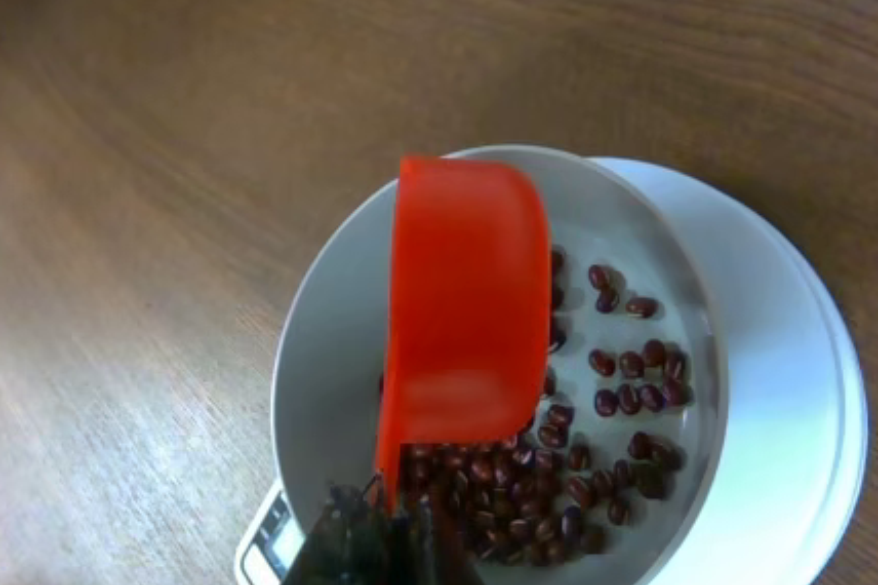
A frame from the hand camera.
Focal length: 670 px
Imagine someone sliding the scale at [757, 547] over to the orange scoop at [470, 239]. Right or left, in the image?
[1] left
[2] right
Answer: 1
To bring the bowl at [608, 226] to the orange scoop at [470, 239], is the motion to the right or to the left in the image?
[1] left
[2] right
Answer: 1
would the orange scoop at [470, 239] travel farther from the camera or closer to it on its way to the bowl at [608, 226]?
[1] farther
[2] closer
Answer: 1
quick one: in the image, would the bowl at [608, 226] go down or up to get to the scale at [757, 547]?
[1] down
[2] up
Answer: 1
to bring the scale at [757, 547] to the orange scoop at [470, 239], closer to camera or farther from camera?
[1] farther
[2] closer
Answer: 2
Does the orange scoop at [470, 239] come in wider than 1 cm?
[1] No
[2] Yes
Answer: 2
